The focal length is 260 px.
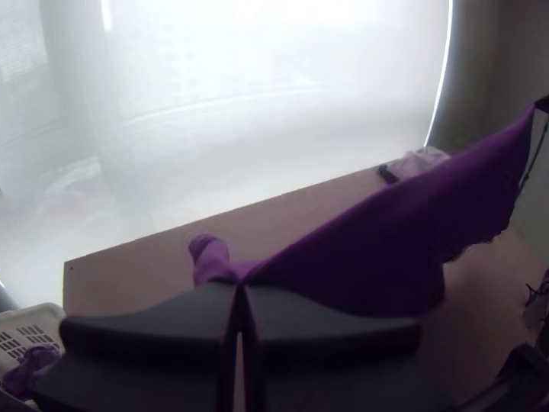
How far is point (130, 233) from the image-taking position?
0.644 metres

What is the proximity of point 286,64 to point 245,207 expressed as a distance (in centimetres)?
37.7

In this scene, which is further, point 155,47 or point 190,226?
point 190,226

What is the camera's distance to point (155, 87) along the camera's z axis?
47.8 cm

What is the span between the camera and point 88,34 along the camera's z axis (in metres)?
0.335

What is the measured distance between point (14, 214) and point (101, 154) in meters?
0.308

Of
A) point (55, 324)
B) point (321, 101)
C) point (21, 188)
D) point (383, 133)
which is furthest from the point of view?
point (383, 133)

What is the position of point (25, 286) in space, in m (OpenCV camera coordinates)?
(-0.784, 0.261, 0.526)

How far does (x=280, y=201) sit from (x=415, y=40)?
82.0cm

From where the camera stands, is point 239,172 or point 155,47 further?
point 239,172

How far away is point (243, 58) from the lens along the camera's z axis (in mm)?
538

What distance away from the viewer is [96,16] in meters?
0.320

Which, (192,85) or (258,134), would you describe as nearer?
(192,85)

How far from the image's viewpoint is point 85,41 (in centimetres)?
33.8

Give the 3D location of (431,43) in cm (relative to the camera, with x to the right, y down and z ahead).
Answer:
(68.7, -67.0, 79.7)

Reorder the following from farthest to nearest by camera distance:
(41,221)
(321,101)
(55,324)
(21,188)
(321,101), (41,221), (21,188), (55,324)

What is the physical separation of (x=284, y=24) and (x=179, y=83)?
29.2cm

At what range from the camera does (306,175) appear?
2.831ft

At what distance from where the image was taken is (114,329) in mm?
34

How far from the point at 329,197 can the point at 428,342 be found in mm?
428

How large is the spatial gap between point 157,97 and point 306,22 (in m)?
0.415

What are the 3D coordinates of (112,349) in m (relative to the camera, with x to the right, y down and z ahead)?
(-0.027, 0.025, 0.034)

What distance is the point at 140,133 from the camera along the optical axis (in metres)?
0.517
